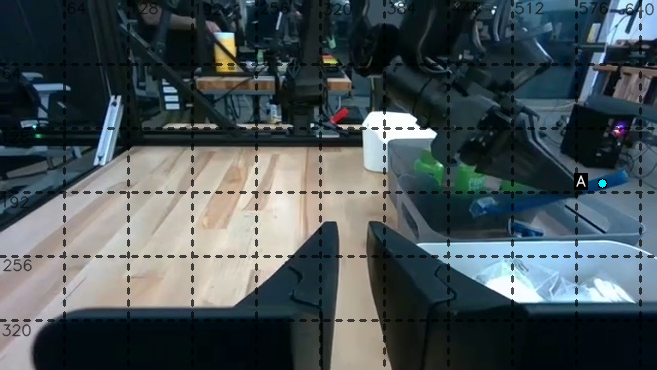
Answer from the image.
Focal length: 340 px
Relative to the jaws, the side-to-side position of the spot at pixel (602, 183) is 8.0 inches right.
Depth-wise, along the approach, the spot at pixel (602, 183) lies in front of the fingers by 5.7 inches.
